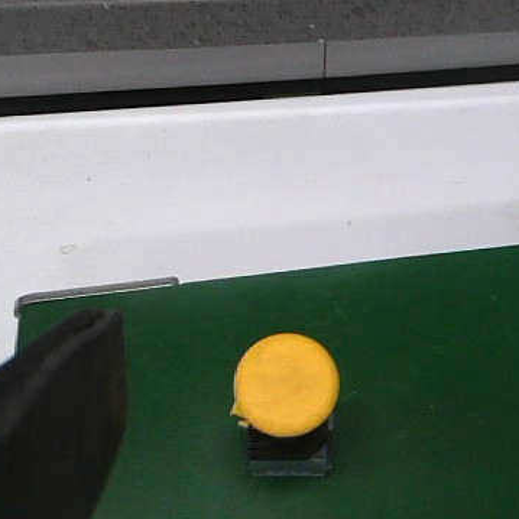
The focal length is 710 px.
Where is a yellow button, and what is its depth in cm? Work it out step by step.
Location: (288, 382)
Edge pixels: (234, 380), (338, 389)
Apparent size = sqrt((338 - 234)**2 + (389 - 380)**2) = 104 px
Physical size ~ 3.8 cm
Distance from the camera = focal length * physical size / apparent size = 710 * 3.8 / 104 = 25.9 cm
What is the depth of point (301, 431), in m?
0.26
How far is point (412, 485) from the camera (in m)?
0.31
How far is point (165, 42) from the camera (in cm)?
47.5
